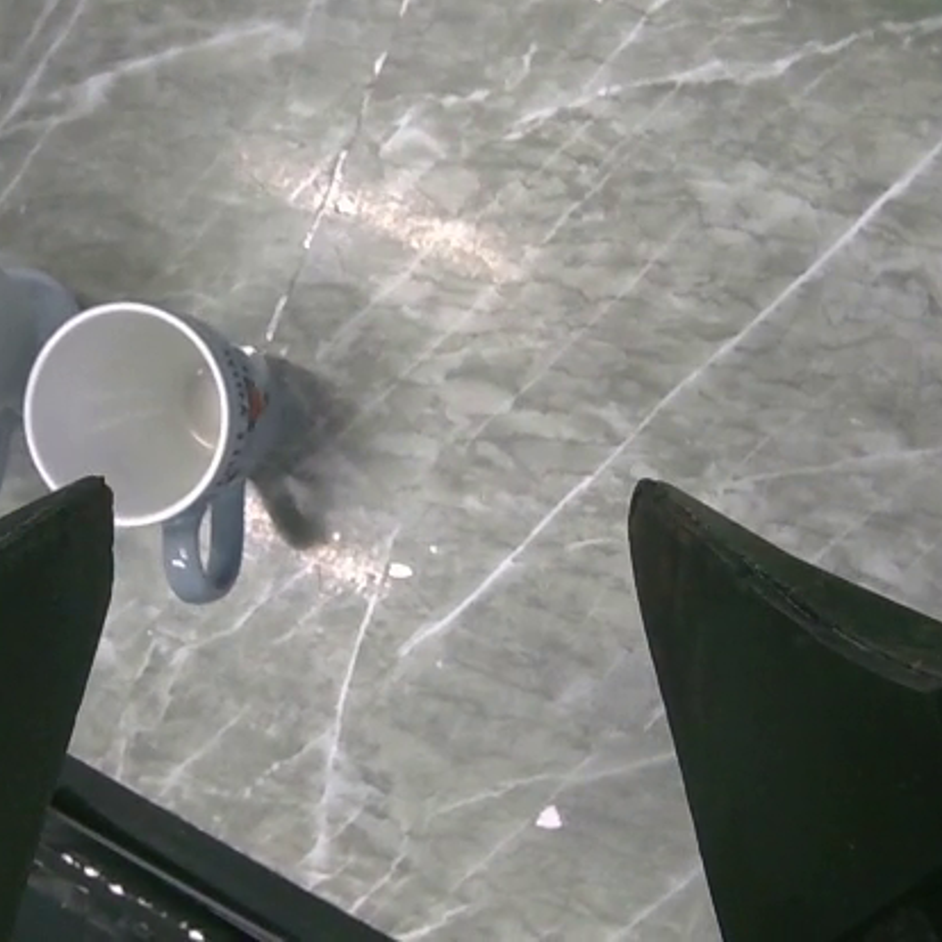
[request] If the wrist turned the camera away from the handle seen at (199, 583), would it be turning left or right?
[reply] right
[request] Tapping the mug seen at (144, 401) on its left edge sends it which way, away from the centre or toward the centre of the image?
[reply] toward the centre
